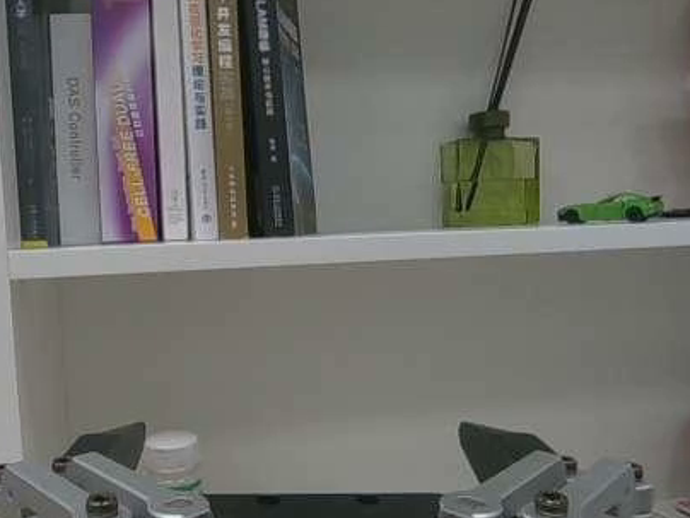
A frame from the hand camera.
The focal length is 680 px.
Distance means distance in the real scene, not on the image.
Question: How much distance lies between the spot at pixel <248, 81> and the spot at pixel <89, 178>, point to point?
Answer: Approximately 13.6 cm.

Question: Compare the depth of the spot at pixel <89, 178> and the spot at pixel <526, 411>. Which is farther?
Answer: The spot at pixel <526, 411> sits farther back.

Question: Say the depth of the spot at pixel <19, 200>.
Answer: Around 44.9 cm.

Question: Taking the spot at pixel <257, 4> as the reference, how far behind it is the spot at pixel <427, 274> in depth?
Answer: Around 24.9 cm, I think.

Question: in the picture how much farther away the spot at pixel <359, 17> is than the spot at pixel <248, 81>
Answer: Around 21.2 cm, I think.

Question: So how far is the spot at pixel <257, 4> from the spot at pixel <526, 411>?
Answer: approx 53.6 cm

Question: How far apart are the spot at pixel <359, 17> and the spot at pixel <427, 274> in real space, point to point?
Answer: Straight line: 27.5 cm.

